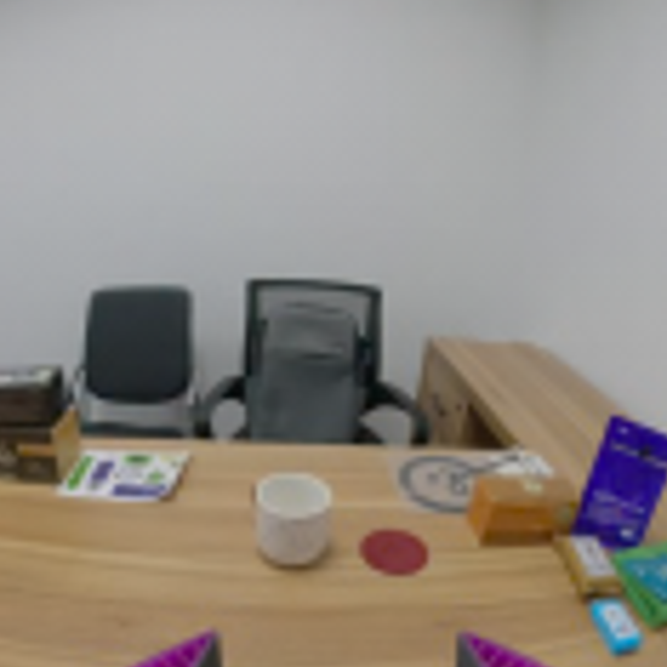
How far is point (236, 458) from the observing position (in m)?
0.788

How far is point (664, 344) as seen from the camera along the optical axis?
43.71 inches

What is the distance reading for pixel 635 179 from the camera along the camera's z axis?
122.7 cm

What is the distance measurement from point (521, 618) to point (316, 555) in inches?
10.35

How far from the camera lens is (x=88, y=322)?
157.7 centimetres

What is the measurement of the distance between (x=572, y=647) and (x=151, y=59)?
6.771 feet

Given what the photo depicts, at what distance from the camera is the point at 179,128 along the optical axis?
1678 millimetres

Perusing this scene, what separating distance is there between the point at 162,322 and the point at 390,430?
1057 millimetres

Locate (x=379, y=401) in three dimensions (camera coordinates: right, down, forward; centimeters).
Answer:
(13.9, 20.5, 151.3)

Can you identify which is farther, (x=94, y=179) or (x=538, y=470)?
(x=94, y=179)

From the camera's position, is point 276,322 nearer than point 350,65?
Yes

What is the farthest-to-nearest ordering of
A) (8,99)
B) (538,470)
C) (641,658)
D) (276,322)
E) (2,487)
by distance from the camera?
1. (8,99)
2. (276,322)
3. (538,470)
4. (2,487)
5. (641,658)

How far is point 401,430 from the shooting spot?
210.4 centimetres

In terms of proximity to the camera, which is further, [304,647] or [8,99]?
[8,99]

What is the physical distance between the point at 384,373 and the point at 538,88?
4.571ft

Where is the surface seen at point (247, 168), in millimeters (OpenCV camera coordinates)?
(-308, -624, 1756)

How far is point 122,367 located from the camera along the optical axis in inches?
62.31

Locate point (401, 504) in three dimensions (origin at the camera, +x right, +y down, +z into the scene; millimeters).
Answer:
(102, 250, 705)

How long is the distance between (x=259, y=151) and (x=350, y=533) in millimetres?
1493

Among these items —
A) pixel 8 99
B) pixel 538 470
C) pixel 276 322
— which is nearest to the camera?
pixel 538 470

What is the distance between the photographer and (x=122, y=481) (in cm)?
69.1

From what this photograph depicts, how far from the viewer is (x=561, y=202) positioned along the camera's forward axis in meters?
1.633

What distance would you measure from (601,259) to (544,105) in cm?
75.1
